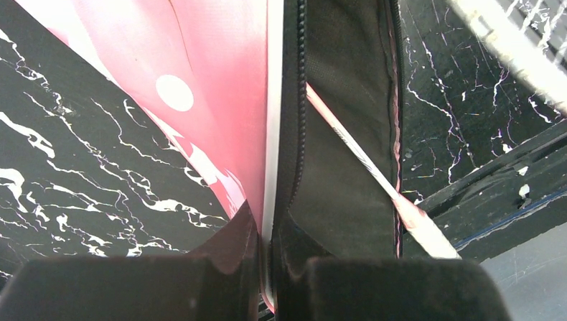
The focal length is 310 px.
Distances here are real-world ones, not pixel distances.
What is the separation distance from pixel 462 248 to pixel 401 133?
201 millimetres

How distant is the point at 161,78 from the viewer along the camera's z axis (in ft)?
0.72

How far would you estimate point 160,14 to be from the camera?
0.651 feet

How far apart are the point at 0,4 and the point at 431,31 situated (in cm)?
30.9

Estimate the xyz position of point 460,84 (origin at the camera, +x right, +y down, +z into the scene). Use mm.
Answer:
(153, -66, 276)

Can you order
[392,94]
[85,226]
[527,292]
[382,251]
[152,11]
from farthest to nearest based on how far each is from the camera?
[527,292] > [382,251] > [85,226] > [392,94] > [152,11]

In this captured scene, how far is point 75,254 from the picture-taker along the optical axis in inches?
12.49

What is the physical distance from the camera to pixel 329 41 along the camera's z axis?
0.24 metres

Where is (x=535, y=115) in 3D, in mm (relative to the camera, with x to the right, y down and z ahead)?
(239, -42, 304)

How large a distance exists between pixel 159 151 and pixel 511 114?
1.070ft

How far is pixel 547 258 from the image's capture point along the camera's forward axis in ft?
1.40

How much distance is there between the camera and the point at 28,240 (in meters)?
0.30

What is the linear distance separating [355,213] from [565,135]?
0.22m

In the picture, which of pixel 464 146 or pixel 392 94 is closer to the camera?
pixel 392 94

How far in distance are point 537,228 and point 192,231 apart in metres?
0.41

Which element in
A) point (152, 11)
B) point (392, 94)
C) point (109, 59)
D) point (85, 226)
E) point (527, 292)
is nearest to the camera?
point (152, 11)

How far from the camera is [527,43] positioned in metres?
0.26

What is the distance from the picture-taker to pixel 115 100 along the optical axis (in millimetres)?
242

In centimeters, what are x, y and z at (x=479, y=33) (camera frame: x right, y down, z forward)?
(15.6, -10.1, 25.5)

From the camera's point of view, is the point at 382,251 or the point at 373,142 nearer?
the point at 373,142

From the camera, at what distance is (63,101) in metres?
0.24

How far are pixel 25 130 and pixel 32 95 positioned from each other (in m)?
0.03

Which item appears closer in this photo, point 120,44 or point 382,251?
point 120,44
